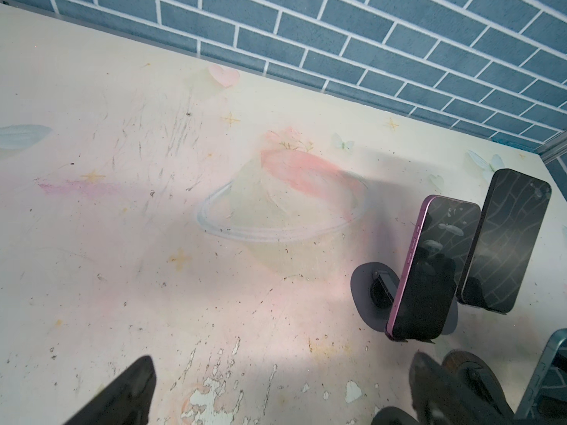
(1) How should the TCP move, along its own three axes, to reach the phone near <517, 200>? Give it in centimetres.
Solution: The gripper should go 26.2 centimetres right, 2.4 centimetres down and 19.5 centimetres forward.
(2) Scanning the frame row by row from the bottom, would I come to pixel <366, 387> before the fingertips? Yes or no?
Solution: Yes.
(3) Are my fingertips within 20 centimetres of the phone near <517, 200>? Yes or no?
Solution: no
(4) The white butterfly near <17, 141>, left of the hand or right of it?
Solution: Left, I think.
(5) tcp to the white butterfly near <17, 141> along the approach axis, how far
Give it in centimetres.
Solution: Something like 24.4 centimetres.
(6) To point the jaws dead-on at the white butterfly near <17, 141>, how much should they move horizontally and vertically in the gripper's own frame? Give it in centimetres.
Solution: Go 29.7 centimetres left and 2.8 centimetres up.
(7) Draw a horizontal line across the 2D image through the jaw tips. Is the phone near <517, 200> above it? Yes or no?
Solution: Yes.
